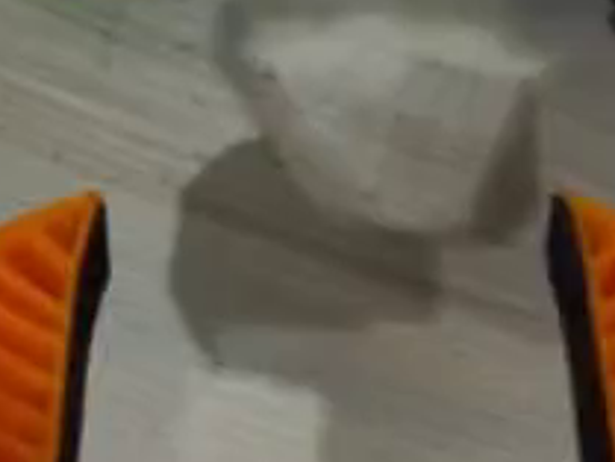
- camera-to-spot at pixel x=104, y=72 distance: 29.4 cm
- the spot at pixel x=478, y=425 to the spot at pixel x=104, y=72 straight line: 14.0 cm
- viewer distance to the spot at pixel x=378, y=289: 29.3 cm
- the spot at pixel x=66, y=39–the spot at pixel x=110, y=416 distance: 10.7 cm
